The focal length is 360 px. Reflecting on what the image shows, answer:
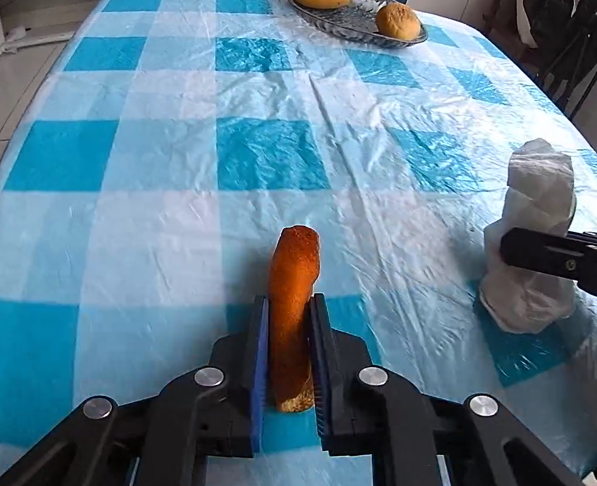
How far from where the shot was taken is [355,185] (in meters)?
0.180

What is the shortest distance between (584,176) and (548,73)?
1.051 meters

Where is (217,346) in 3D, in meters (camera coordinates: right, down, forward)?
(-0.023, 0.030, 0.099)

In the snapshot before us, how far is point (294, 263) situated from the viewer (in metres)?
0.123

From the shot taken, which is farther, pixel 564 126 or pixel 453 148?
pixel 564 126

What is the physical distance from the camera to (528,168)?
0.490 feet

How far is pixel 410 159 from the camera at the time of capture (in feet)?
0.669

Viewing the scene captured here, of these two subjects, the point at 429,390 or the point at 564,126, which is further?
the point at 564,126

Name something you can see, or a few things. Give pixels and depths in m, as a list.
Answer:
- checked tablecloth (169,214): 0.147 m

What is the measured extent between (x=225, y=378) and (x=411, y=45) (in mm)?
351

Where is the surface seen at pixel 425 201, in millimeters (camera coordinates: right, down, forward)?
(68, -21, 185)

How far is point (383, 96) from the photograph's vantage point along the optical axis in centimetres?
24.2

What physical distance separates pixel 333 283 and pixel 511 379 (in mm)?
91

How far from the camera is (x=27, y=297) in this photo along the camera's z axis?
0.110 metres

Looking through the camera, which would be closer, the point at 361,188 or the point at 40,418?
the point at 40,418

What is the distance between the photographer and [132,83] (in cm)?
19.5

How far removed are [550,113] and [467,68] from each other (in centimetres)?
10.6

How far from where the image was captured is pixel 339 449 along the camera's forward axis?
7.1 centimetres
